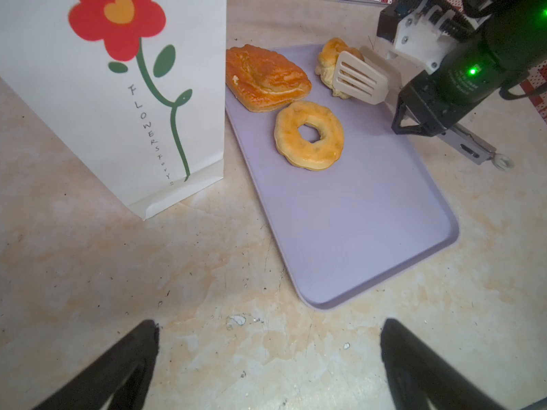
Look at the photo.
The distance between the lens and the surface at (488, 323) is 0.309 m.
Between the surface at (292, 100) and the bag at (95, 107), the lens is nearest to the bag at (95, 107).
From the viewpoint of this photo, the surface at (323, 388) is 0.244 m away.
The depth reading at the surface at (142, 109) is 0.146 m.
